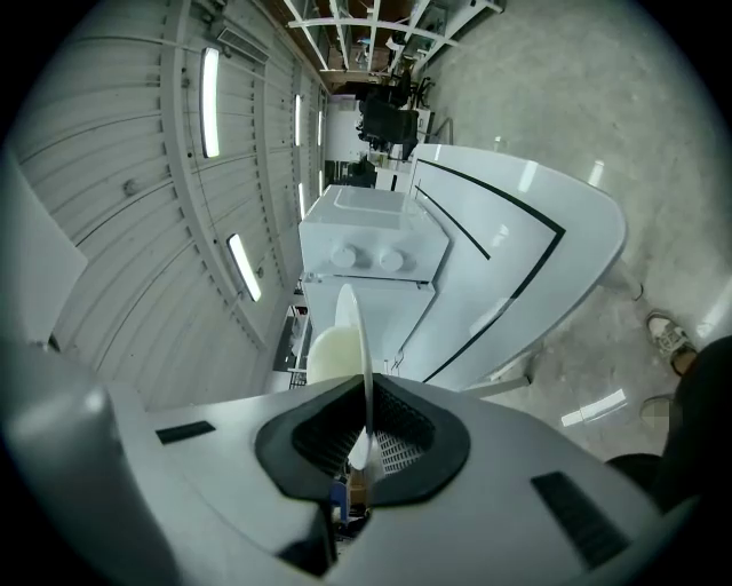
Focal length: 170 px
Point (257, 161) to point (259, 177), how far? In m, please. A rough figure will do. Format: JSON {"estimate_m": 0.3}
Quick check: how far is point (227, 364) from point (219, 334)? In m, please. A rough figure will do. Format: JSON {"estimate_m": 0.5}
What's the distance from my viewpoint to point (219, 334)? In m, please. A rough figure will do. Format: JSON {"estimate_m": 2.0}
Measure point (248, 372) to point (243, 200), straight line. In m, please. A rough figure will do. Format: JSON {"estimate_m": 3.0}
